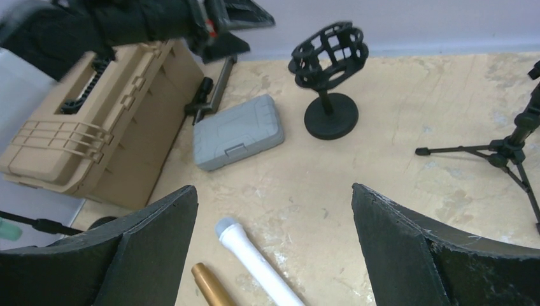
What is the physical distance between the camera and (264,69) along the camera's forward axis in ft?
2.347

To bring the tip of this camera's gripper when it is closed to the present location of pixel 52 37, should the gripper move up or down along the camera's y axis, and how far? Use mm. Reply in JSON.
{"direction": "up", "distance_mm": 142}

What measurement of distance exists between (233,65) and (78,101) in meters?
0.382

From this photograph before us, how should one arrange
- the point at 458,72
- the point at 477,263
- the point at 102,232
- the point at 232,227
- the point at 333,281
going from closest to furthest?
the point at 477,263
the point at 102,232
the point at 333,281
the point at 232,227
the point at 458,72

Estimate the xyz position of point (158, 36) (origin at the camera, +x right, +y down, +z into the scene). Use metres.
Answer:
(-0.145, -0.151, 0.342)

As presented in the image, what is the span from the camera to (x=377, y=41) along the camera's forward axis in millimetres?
606

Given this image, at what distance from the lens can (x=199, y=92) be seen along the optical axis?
73.5 cm

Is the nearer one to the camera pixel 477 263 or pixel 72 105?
pixel 477 263

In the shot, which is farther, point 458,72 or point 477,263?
point 458,72

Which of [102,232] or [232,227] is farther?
[232,227]

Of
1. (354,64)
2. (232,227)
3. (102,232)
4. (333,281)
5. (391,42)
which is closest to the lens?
(102,232)

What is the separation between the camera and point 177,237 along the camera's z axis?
0.117 m

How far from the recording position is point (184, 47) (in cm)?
68.8

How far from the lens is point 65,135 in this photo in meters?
0.488

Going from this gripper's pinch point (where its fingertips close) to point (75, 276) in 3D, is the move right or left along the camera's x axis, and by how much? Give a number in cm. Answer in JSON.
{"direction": "left", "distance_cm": 3.9}

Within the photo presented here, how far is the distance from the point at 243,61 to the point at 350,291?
2.013 ft

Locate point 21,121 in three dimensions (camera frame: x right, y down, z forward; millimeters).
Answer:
(-591, -83, 637)

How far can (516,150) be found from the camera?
359mm

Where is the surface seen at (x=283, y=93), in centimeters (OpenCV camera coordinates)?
(1.8, -14.9, 65.1)

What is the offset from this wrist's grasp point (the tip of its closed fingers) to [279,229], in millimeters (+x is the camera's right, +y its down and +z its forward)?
(10, 103, 349)

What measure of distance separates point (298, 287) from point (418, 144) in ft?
1.038

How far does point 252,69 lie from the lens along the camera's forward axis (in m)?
0.732

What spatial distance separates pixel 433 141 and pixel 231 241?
0.387 meters

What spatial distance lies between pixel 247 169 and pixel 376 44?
39.7 cm

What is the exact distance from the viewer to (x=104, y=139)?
0.502 meters

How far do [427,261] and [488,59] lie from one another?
595mm

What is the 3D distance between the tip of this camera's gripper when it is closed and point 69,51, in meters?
0.282
